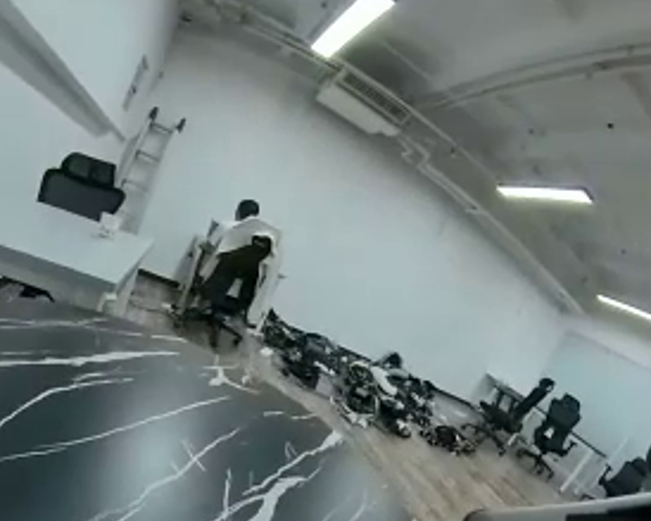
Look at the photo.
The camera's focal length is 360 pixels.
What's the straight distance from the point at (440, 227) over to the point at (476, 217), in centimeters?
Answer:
Around 61.1cm.
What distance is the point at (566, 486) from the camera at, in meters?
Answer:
About 3.876m from the camera.
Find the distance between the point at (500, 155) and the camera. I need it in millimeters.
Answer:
The depth is 5121mm.
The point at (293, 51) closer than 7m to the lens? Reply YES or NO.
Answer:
YES
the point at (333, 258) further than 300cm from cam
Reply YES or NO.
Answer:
YES
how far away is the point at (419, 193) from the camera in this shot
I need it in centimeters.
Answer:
The depth is 511.2cm.
